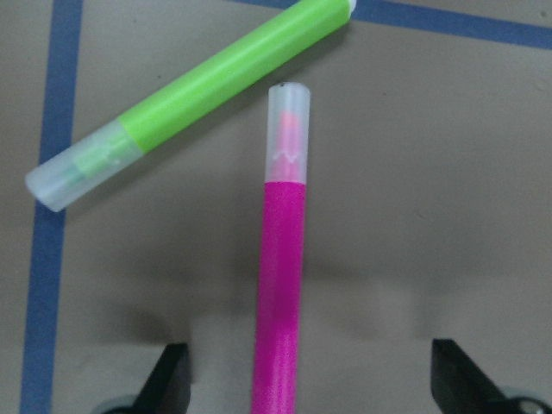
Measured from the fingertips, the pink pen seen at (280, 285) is 3.6 cm away.
